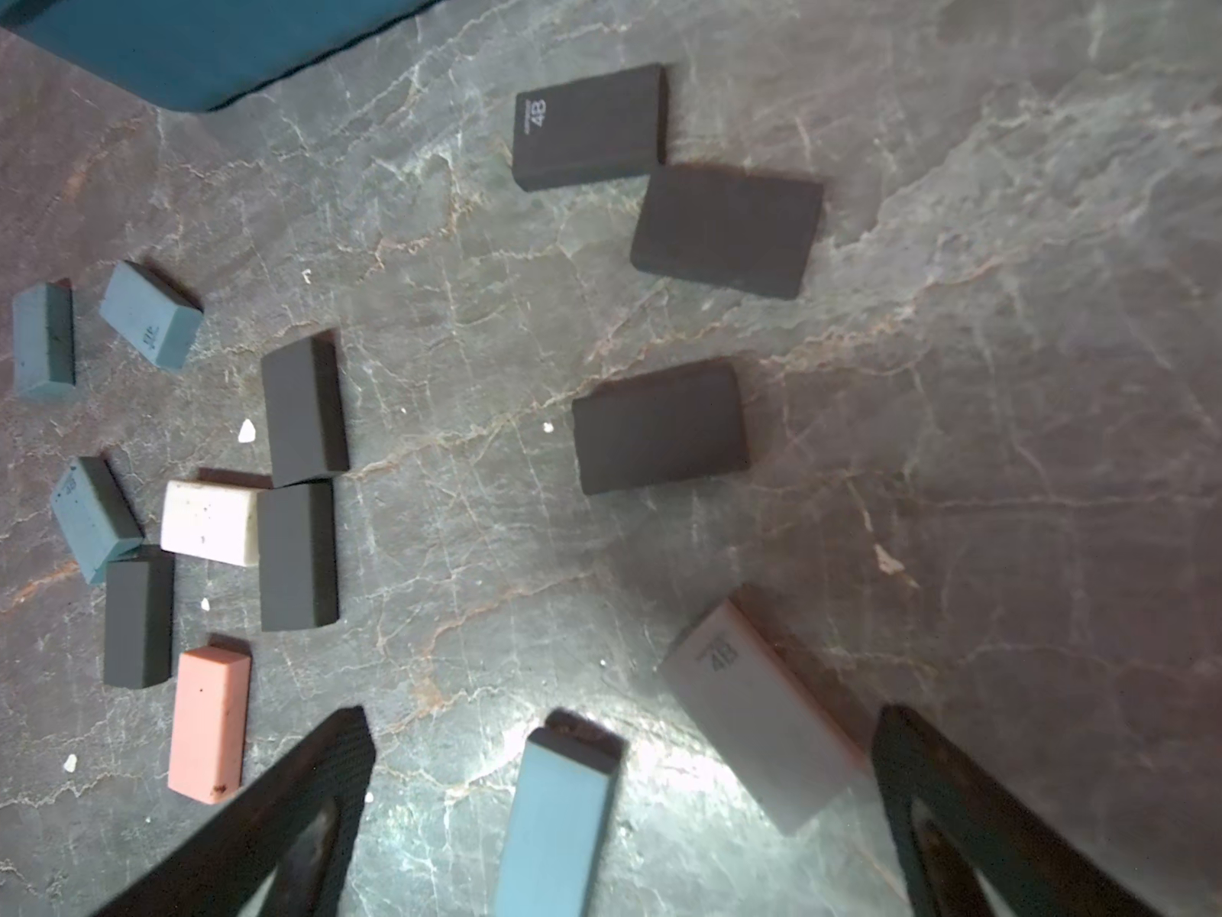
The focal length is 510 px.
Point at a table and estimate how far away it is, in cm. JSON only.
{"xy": [1088, 396], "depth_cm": 11.1}
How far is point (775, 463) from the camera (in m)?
0.13
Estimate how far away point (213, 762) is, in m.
0.18
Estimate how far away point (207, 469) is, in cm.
20.0
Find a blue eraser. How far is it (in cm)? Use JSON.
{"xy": [555, 826], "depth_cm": 13.4}
